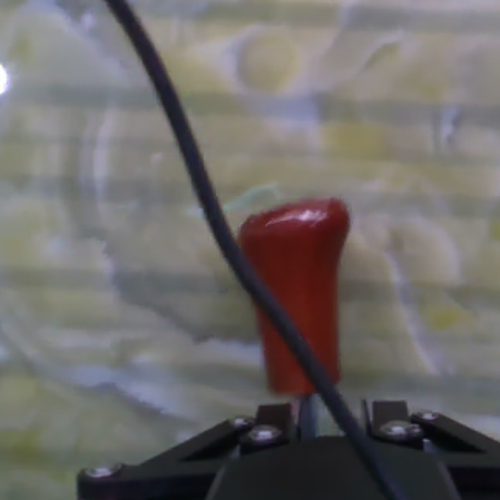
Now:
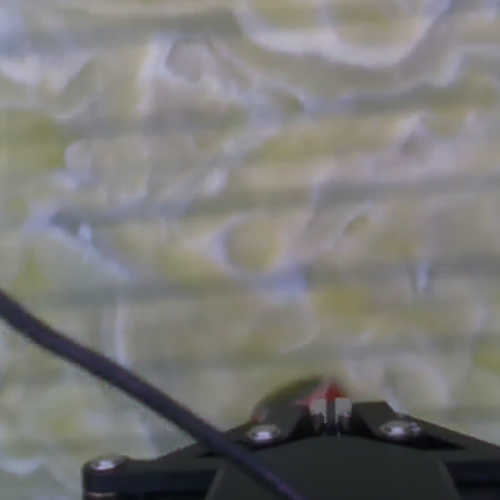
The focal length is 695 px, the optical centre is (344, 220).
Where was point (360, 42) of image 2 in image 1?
out of view
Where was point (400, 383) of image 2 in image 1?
[407, 248]
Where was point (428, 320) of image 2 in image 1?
[443, 174]
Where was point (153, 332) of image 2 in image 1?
[142, 148]
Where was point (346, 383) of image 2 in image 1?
[348, 239]
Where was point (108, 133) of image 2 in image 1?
out of view
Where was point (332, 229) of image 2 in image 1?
[356, 55]
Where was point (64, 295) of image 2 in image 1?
[54, 89]
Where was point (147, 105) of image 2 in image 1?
out of view
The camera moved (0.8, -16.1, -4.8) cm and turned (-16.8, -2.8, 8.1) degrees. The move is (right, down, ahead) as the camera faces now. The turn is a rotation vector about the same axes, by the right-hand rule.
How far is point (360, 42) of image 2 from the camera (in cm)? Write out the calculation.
In image 1: out of view, so can't triangulate
Estimated depth ≈ 28.9 cm
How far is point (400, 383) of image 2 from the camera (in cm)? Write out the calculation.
In image 1: (407, 248)
Lens distortion: small
With the camera's turn undone = (407, 248) rotated by (16.8, 2.8, -8.1) degrees = (433, 28)
Disparity in y = 28 − 383 = -355 px
Pixels from centre = 28 − 220 = -192 px
Depth = (focal length × move down − pixels from centre × move ahead) ÷ disparity = (695 × (-16.1) − (-192) × (-4.8)) ÷ (-355) = (-11189.5 − 921.6) ÷ (-355) = -12111.1 ÷ (-355) = 34.1 cm
